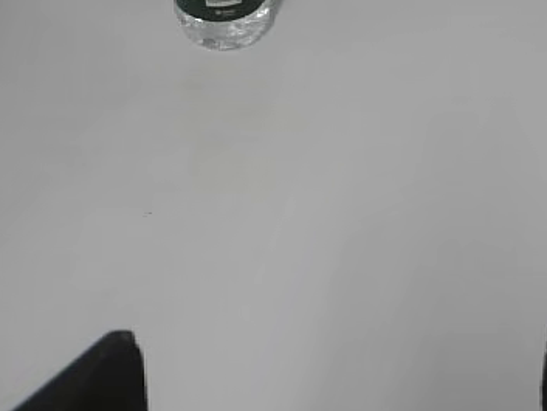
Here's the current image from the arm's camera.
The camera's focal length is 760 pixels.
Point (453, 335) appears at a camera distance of 0.352 meters.
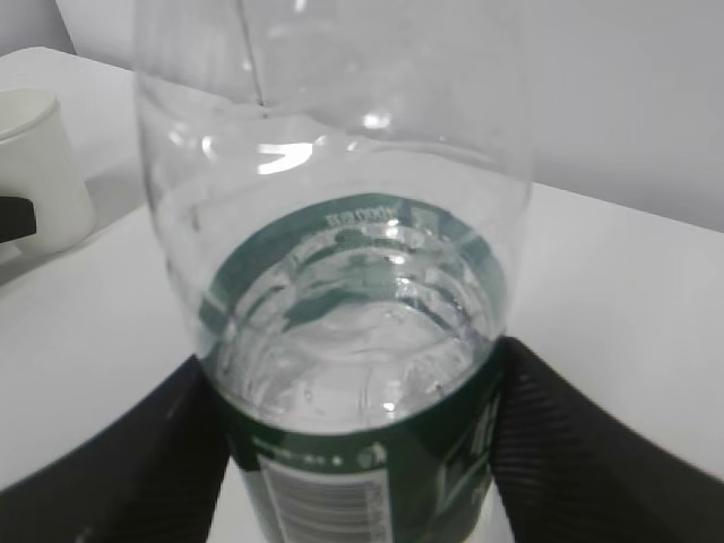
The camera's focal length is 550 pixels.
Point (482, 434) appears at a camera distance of 0.104 meters.
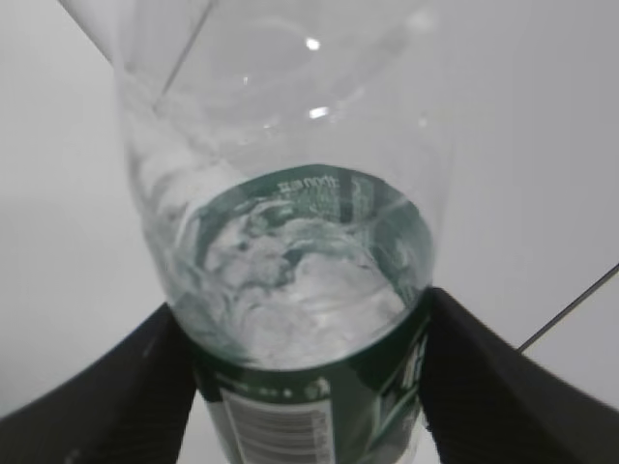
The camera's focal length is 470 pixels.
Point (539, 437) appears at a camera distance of 0.062 meters.
